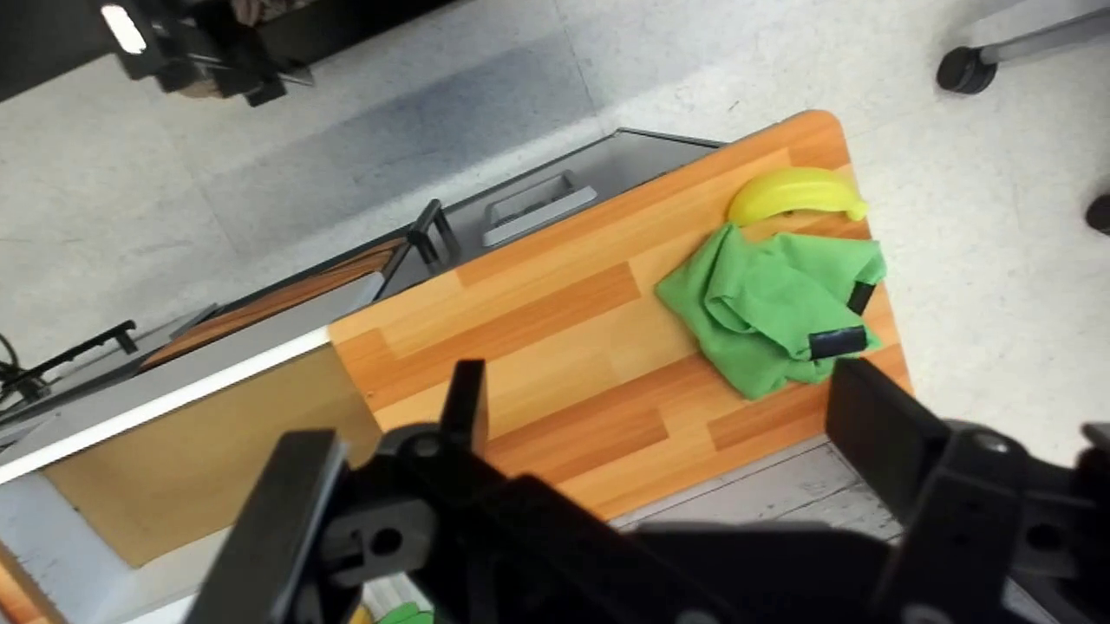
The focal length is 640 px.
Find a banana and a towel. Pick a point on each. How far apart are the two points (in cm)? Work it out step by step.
Banana: at (795, 187), depth ~ 45.8 cm
Towel: at (757, 295), depth ~ 45.2 cm
Difference in the image plane ~ 8.4 cm
Depth difference = 45.8 - 45.2 = 0.6 cm
Distance = sqrt(difference in the image plane**2 + depth difference**2) = sqrt(8.4**2 + 0.6**2) = 8.4 cm
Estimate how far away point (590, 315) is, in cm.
49.1
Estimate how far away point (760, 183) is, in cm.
46.3
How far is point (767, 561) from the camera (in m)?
0.089
